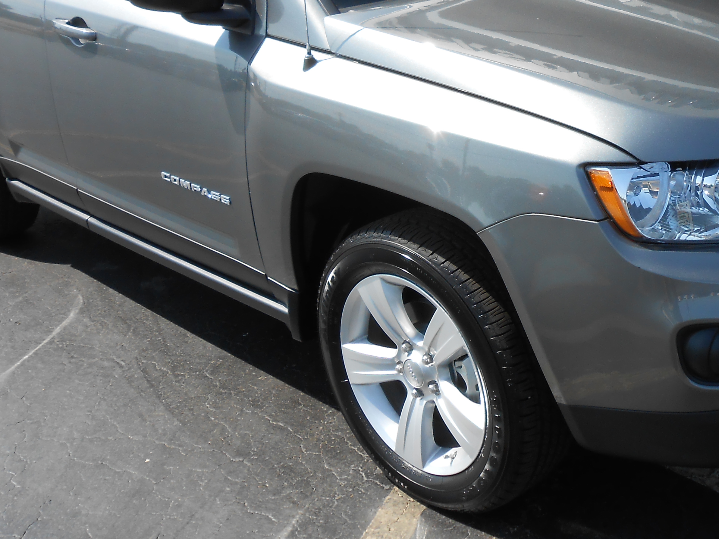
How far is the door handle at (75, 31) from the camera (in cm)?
300.1
